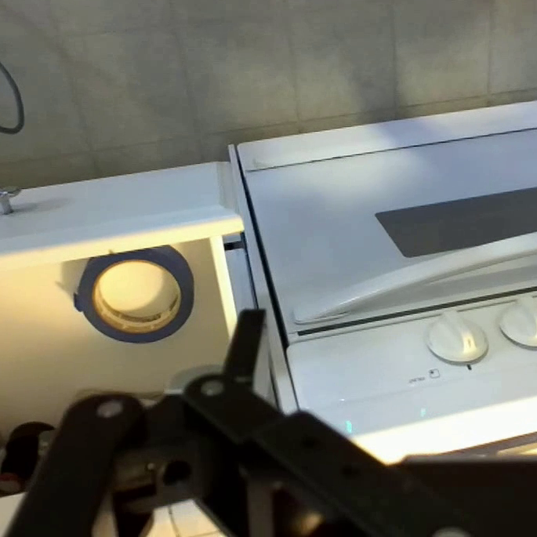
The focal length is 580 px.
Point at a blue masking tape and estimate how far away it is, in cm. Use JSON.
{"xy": [127, 328], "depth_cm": 56.9}
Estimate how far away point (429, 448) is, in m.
0.494
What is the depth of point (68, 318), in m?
0.574
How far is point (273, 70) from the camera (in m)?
1.236
